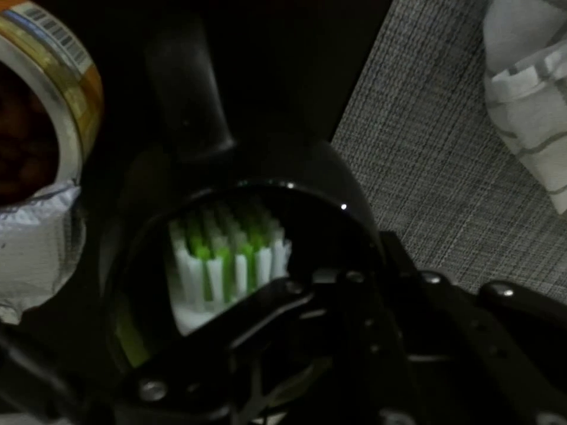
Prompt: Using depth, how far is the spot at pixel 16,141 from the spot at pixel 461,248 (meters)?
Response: 0.262 m

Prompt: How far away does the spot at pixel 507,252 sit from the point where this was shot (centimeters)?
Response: 30.6 cm

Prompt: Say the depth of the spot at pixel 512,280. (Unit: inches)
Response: 12.6 in

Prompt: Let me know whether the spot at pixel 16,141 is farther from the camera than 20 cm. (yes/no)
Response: No

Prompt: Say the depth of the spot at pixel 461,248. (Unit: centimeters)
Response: 29.5 cm

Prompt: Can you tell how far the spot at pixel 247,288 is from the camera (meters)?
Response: 0.145 m

